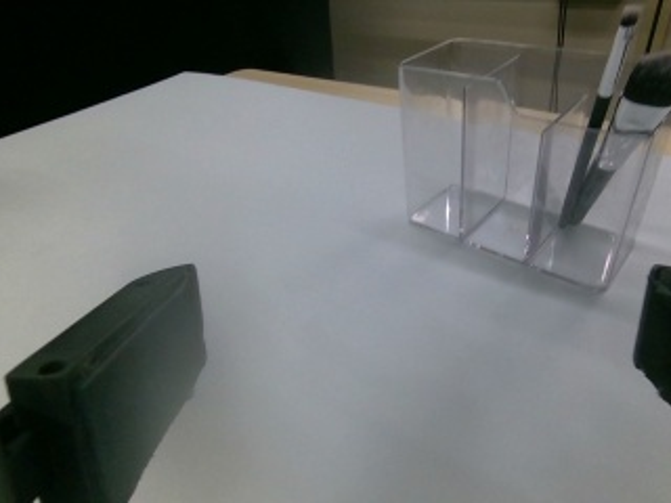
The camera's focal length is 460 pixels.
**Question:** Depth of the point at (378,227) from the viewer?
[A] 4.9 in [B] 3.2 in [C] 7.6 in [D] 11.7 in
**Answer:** [D]

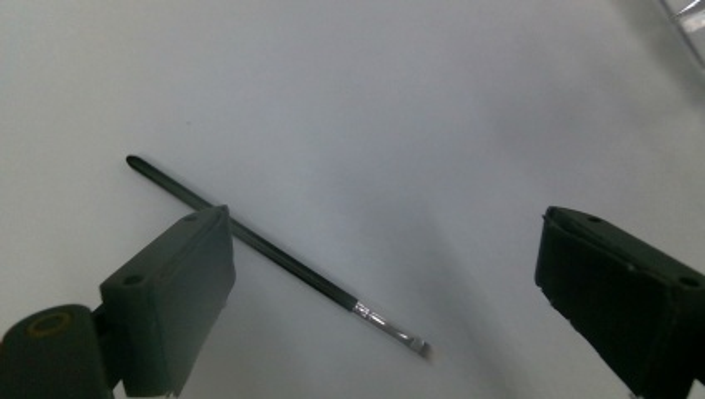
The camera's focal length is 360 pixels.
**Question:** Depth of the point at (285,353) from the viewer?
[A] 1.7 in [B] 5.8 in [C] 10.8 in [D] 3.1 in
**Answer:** [B]

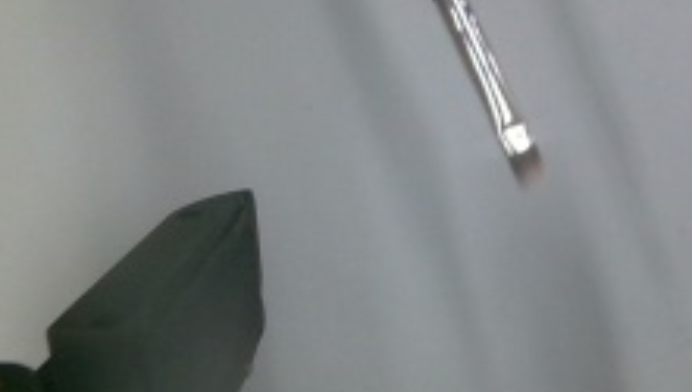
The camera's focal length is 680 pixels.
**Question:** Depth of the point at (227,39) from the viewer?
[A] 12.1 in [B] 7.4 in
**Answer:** [B]

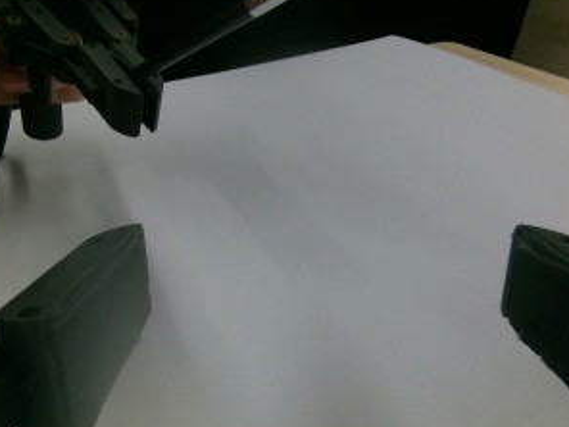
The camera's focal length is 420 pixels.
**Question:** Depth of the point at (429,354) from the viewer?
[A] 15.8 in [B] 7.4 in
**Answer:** [B]

